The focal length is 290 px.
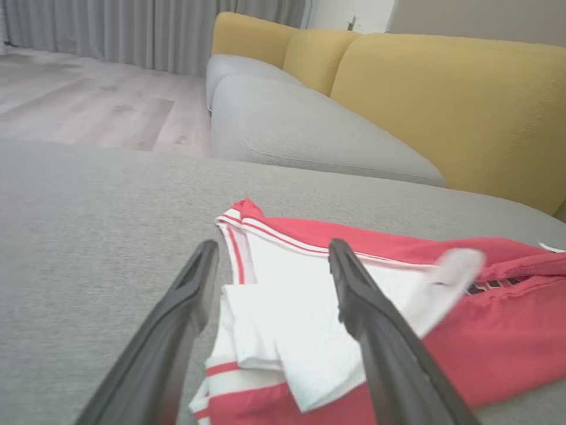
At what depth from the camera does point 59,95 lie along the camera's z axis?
1.687 m

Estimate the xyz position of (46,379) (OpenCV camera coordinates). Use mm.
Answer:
(-113, 80, 126)

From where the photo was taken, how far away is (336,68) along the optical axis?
160.3 centimetres

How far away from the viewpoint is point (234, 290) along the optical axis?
182mm

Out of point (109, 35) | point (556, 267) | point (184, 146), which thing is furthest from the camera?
point (109, 35)

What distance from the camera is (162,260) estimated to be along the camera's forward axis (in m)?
0.204

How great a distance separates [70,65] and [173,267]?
10.511 feet

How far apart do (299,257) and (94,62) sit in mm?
3558

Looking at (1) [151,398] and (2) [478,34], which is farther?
(2) [478,34]

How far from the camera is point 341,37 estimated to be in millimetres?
1594

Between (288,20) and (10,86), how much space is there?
2.688m

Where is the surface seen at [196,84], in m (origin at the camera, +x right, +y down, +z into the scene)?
(-0.864, -1.275, 2.881)

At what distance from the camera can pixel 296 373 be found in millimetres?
142

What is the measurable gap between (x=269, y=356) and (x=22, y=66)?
304.2cm

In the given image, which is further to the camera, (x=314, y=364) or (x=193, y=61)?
(x=193, y=61)

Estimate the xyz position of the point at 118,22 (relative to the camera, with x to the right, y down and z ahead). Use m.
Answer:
(-1.680, -1.940, 2.893)

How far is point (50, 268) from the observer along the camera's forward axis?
176mm

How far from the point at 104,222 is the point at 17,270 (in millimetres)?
66

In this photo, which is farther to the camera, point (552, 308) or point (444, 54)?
point (444, 54)

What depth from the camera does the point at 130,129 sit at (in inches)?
57.65

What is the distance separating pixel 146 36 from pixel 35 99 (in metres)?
1.915

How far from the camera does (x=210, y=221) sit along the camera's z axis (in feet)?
0.840

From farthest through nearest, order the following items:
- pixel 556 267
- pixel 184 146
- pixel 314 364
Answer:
pixel 184 146, pixel 556 267, pixel 314 364
